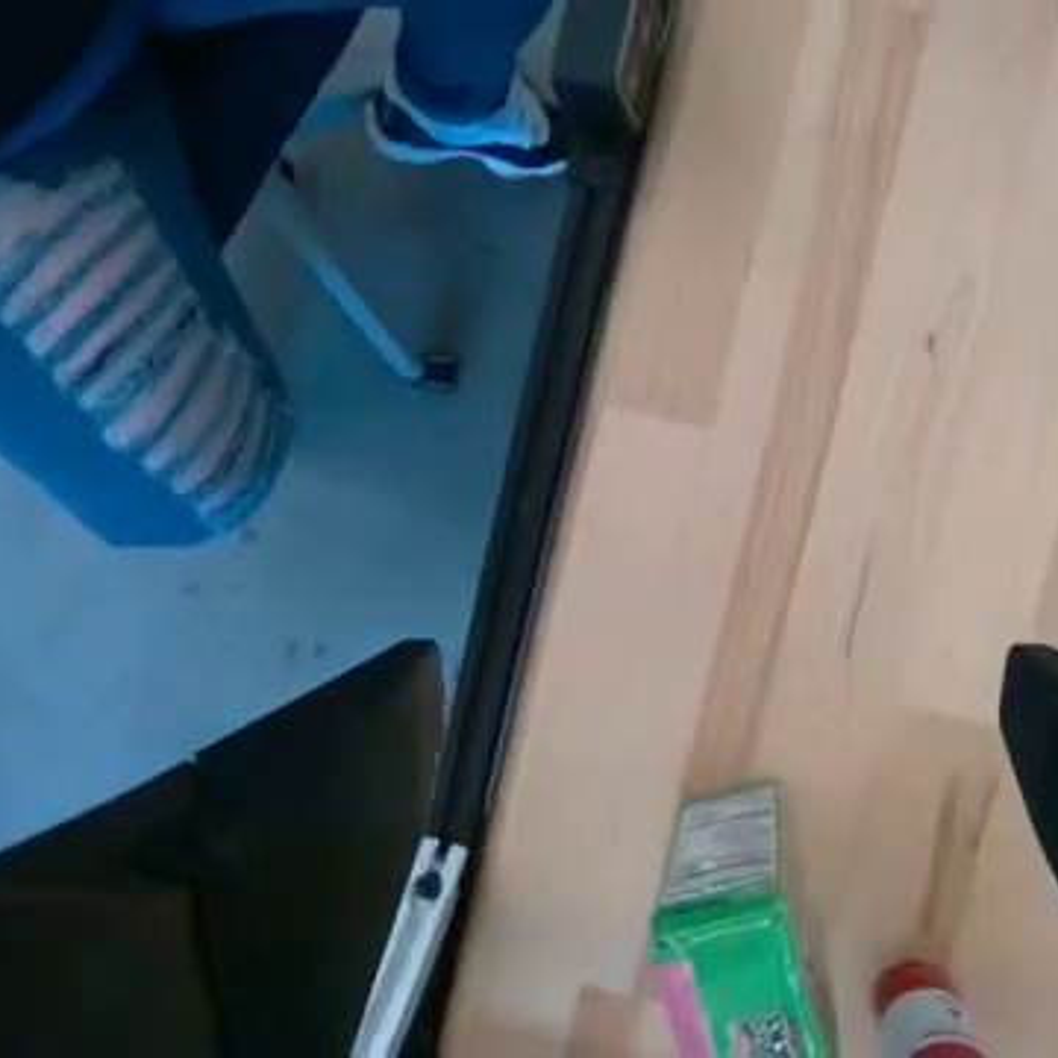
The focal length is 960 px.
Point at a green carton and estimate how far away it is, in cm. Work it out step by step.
Location: (727, 930)
Edge pixels: (655, 952), (798, 920)
Span in the image = sqrt((798 - 655)^2 + (952 - 920)^2) = 147 px
Actual span ≈ 4.1 cm
Depth = focal length * actual span / span in the image = 960 * 4.1 / 147 = 26.8 cm
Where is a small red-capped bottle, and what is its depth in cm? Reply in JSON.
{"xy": [918, 1003], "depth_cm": 35.1}
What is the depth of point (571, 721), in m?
0.393
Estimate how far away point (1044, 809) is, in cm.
9.7
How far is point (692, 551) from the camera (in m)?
0.386
